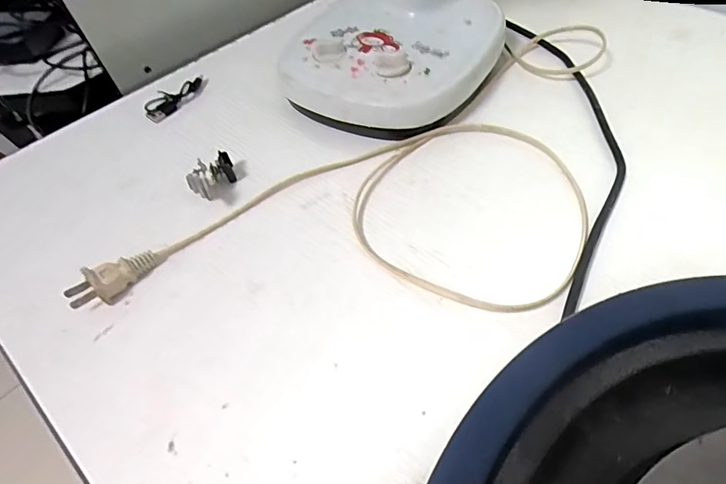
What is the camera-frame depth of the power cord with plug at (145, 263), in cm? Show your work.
Edges: (72, 308), (602, 33)
Actual size parallel to the image plane: about 51.8 cm
Apparent size = sqrt((602 - 72)^2 + (308 - 33)^2) = 597 px
Focal length: about 470 px
Depth = focal length * actual size / apparent size = 470 * 51.8 / 597 = 40.8 cm
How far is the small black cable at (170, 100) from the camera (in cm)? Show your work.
Edges: (149, 120), (201, 75)
Actual size parallel to the image plane: about 6.7 cm
Apparent size = sqrt((201 - 149)^2 + (120 - 75)^2) = 69 px
Depth = focal length * actual size / apparent size = 470 * 6.7 / 69 = 45.6 cm
